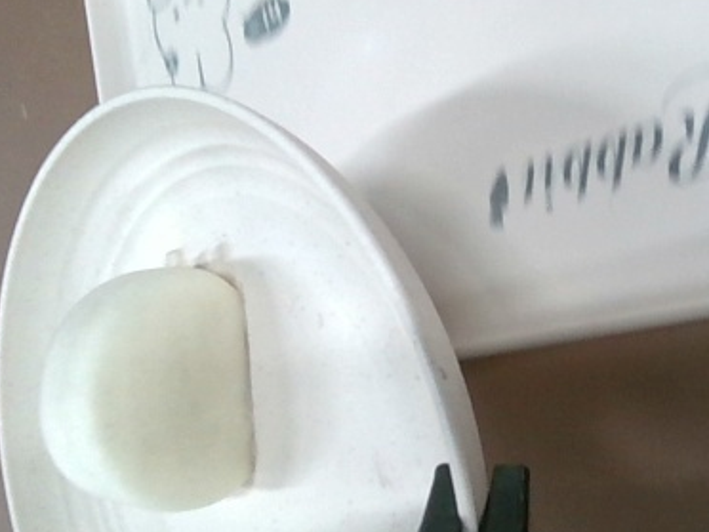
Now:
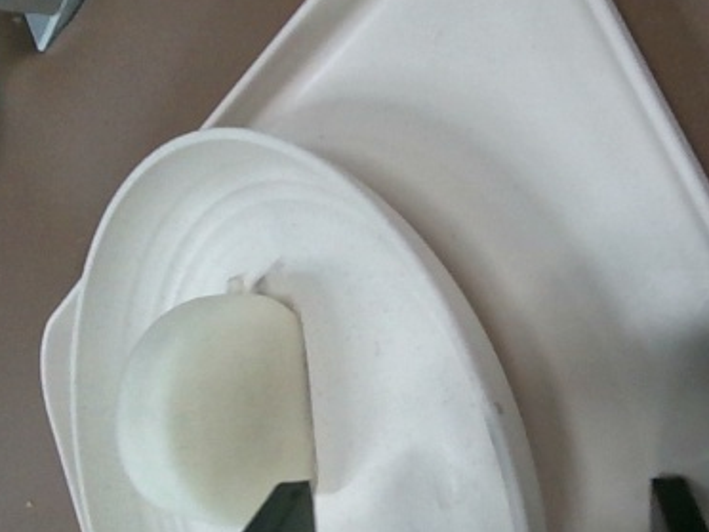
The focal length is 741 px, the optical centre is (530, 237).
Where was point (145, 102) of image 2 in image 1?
out of view
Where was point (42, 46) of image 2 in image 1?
out of view
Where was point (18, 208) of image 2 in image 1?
out of view
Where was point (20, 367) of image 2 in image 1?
out of view
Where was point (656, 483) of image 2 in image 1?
on the gripper
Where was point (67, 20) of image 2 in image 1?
out of view
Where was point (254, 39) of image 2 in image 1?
out of view
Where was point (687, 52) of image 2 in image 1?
out of view
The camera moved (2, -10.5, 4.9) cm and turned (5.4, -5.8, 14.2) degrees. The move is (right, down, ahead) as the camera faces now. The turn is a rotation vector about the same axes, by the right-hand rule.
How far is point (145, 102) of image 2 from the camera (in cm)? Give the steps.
In image 1: out of view, so can't triangulate
Depth ~ 27.1 cm
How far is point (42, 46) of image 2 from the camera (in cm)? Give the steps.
In image 1: out of view, so can't triangulate
Depth ~ 30.9 cm
